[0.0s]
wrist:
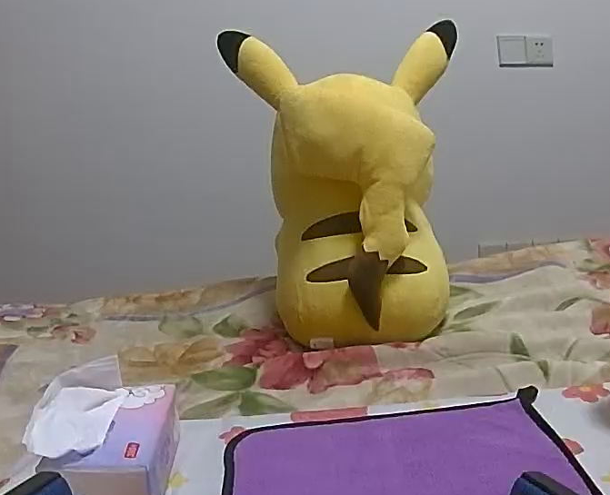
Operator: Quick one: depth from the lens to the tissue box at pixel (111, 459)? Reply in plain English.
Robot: From the viewpoint of this photo, the tissue box at pixel (111, 459) is 0.47 m away.
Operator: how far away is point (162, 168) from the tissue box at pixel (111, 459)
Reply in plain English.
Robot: In the real scene, the tissue box at pixel (111, 459) and point (162, 168) are separated by 1.43 m, point to point.
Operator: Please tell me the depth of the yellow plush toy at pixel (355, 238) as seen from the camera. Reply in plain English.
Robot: The z-distance from the camera to the yellow plush toy at pixel (355, 238) is 0.86 m.
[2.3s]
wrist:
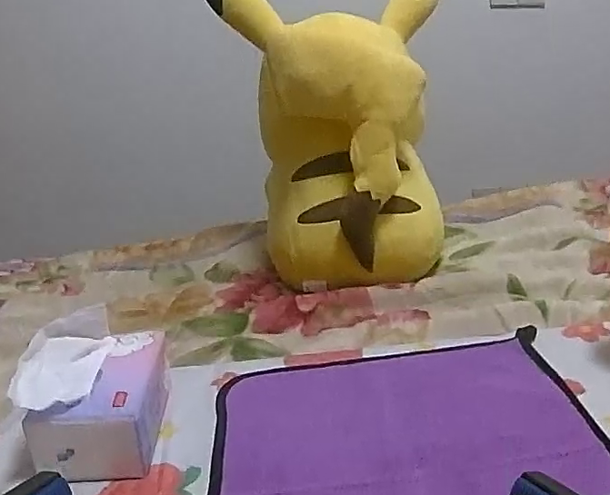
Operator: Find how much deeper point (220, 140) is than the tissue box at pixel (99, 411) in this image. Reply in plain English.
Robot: The depth offset of point (220, 140) relative to the tissue box at pixel (99, 411) is 1.36 m.
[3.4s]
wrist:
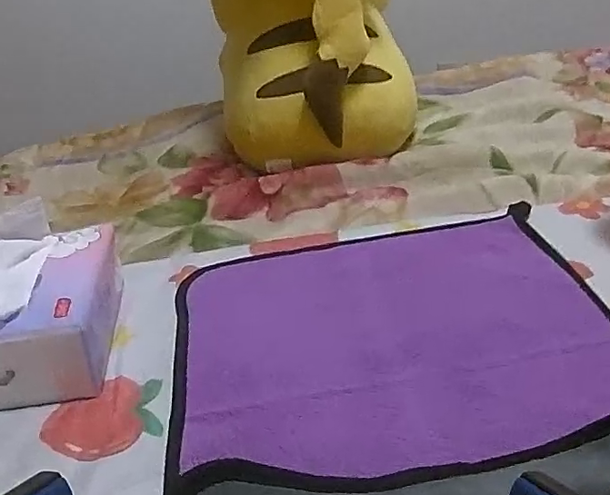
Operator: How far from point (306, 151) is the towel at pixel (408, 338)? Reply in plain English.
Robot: Point (306, 151) lies at a distance from the towel at pixel (408, 338) of about 0.38 m.
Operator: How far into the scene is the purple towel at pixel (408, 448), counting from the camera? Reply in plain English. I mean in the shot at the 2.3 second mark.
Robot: The z-distance from the camera to the purple towel at pixel (408, 448) is 0.48 m.
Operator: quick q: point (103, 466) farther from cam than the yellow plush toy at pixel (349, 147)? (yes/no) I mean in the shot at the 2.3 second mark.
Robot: No
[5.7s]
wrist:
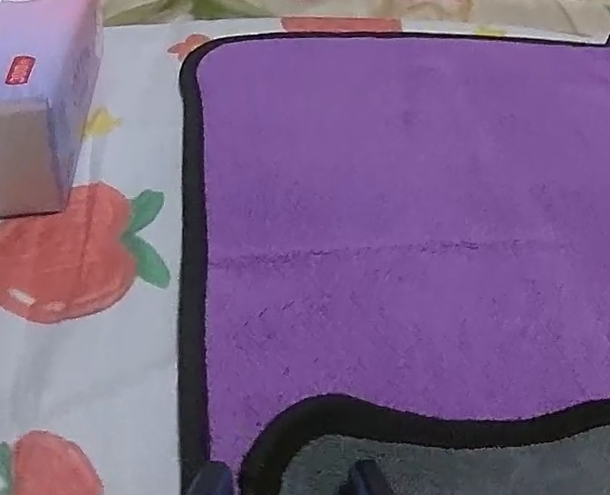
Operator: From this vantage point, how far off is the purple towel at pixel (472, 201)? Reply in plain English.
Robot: Relative to the camera, the purple towel at pixel (472, 201) sits at a depth of 0.28 m.
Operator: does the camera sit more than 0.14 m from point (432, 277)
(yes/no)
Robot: Yes
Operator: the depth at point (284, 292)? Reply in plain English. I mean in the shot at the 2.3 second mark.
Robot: The distance between the lens and point (284, 292) is 0.90 m.
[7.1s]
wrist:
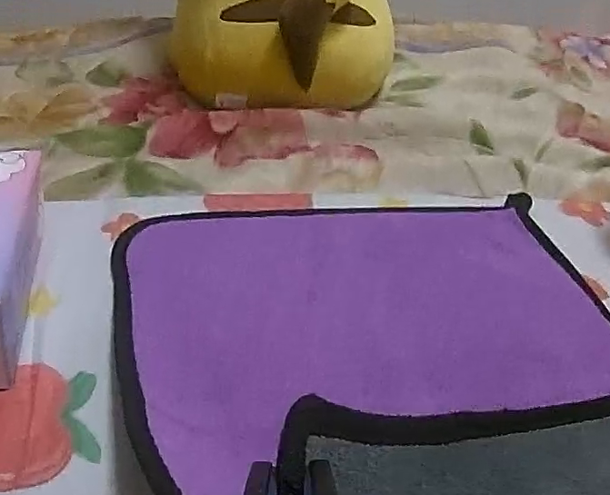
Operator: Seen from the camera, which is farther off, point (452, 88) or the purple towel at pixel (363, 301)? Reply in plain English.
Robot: Depth comparison of point (452, 88) and the purple towel at pixel (363, 301): the farther is point (452, 88).
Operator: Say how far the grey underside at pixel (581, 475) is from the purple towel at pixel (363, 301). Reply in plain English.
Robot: A straight line from the grey underside at pixel (581, 475) to the purple towel at pixel (363, 301) would be 0.18 m long.
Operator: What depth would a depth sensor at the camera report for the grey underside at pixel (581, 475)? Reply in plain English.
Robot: From where the picture was taken, the grey underside at pixel (581, 475) is about 0.21 m away.
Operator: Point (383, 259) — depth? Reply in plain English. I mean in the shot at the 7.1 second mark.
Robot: Relative to the camera, point (383, 259) sits at a depth of 0.42 m.
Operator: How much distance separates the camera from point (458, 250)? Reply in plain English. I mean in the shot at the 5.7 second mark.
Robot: Point (458, 250) appears at a camera distance of 0.26 m.
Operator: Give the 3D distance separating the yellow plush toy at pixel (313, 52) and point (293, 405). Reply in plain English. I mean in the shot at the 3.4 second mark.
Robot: As the crow flies, the yellow plush toy at pixel (313, 52) to point (293, 405) is 0.47 m.
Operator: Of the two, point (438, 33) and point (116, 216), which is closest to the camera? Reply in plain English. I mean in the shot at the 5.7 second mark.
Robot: Of point (116, 216) and point (438, 33), the one nearer the lens is point (116, 216).
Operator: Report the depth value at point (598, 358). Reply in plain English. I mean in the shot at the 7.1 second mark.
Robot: The range from the camera to point (598, 358) is 0.36 m.
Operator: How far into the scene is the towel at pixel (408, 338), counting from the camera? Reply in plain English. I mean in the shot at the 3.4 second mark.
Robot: The towel at pixel (408, 338) sits 0.43 m from the camera.
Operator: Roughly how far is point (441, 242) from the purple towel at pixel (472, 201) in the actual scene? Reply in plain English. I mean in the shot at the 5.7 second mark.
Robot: The segment joining point (441, 242) and the purple towel at pixel (472, 201) has a length of 0.03 m.
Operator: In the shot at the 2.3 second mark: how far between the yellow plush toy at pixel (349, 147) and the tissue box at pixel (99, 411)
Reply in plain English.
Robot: Straight-line distance, the yellow plush toy at pixel (349, 147) to the tissue box at pixel (99, 411): 0.49 m.
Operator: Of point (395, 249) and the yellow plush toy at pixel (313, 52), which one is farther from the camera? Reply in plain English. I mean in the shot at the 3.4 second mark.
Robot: Of the yellow plush toy at pixel (313, 52) and point (395, 249), the one farther from the camera is the yellow plush toy at pixel (313, 52).
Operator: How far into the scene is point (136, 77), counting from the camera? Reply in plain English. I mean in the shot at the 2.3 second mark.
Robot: From where the picture was taken, point (136, 77) is about 1.76 m away.
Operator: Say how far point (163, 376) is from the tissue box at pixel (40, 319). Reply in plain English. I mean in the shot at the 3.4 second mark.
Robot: The real-world distance between point (163, 376) and the tissue box at pixel (40, 319) is approximately 0.09 m.
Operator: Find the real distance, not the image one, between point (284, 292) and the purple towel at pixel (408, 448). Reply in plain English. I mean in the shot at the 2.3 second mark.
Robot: As the crow flies, point (284, 292) to the purple towel at pixel (408, 448) is 0.44 m.
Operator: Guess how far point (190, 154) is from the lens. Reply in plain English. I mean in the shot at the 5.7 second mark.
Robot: From the lens, point (190, 154) is about 0.30 m away.
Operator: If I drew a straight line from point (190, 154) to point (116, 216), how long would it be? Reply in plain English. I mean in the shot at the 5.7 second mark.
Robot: Taking depth into account, point (190, 154) and point (116, 216) are 0.05 m apart.
